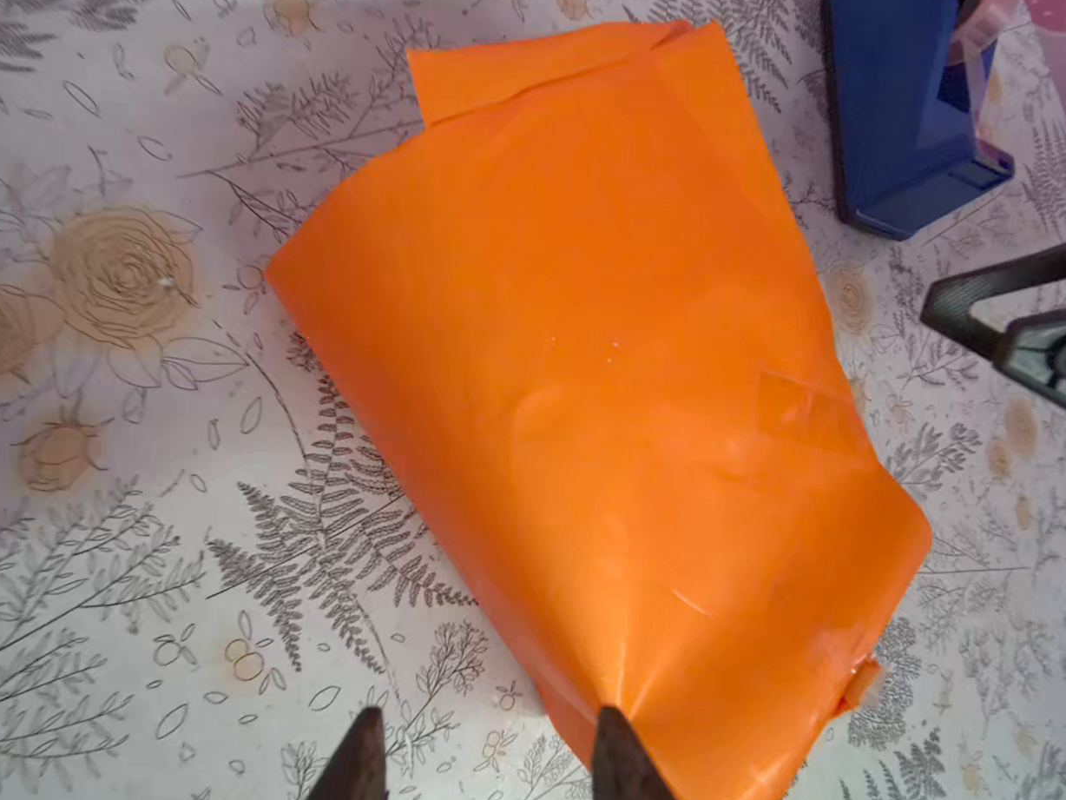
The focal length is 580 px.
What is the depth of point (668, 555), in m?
0.149
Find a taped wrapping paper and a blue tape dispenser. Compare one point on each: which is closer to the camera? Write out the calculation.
Taped wrapping paper: at (549, 289), depth ≈ 15.0 cm
Blue tape dispenser: at (919, 7), depth ≈ 31.4 cm
Comparison: 15.0 < 31.4
Answer: taped wrapping paper
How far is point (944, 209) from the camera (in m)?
0.325
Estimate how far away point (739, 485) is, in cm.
16.4
